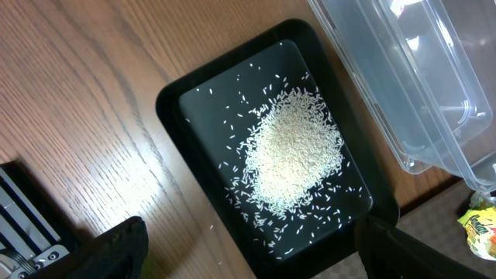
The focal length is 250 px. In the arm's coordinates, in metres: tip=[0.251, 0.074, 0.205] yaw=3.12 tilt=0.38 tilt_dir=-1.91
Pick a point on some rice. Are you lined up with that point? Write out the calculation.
Rice: pixel (294, 156)
Spot straight below the gripper: (227, 150)
Error right in the picture ≈ 0.082 m
Error up in the picture ≈ -0.007 m
Picture right, in the arm's axes = (cos(yaw), sin(yaw)) = (cos(3.12), sin(3.12)) = (-1.000, 0.022)
Picture up, in the arm's axes = (-sin(yaw), cos(yaw)) = (-0.022, -1.000)
Move = error right · picture right + error up · picture up = 0.082 · (-1.000, 0.022) + (-0.007) · (-0.022, -1.000) = (-0.082, 0.009) m
Target = tip + move = (0.251, 0.074) + (-0.082, 0.009) = (0.169, 0.083) m
Length of the move = √((-0.082)² + 0.009²) = 0.082 m
Lined up (within 0.02 m)? 0.082 ≥ 0.02, so no
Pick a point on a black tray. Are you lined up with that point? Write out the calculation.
Black tray: pixel (203, 125)
Spot straight below the gripper: (227, 150)
Error right in the picture ≈ -0.029 m
Error up in the picture ≈ 0.030 m
Picture right, in the arm's axes = (cos(yaw), sin(yaw)) = (cos(3.12), sin(3.12)) = (-1.000, 0.022)
Picture up, in the arm's axes = (-sin(yaw), cos(yaw)) = (-0.022, -1.000)
Move = error right · picture right + error up · picture up = -0.029 · (-1.000, 0.022) + 0.030 · (-0.022, -1.000) = (0.028, -0.031) m
Target = tip + move = (0.251, 0.074) + (0.028, -0.031) = (0.279, 0.043) m
Length of the move = √(0.028² + (-0.031)²) = 0.042 m
Lined up (within 0.02 m)? 0.042 ≥ 0.02, so no
